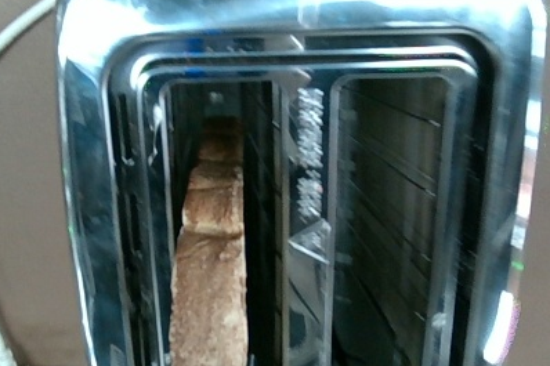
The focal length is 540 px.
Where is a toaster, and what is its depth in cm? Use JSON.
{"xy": [361, 18], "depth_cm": 15.4}
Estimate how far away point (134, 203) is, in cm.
16.9
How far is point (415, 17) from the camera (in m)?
0.155
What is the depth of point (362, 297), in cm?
21.1
